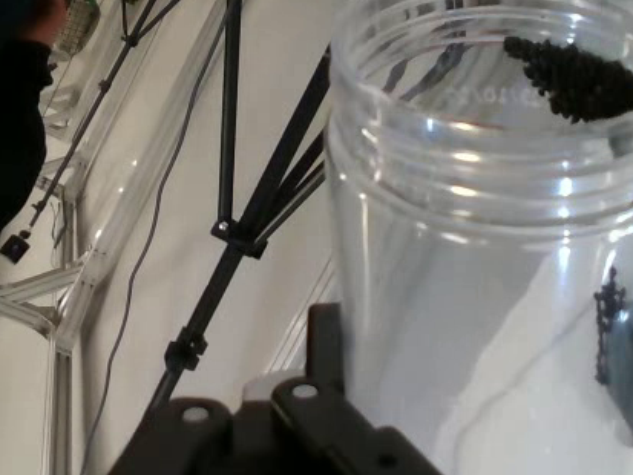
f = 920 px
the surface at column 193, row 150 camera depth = 2.6 metres
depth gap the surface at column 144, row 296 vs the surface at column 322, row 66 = 1.4 metres
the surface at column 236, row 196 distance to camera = 2.0 metres
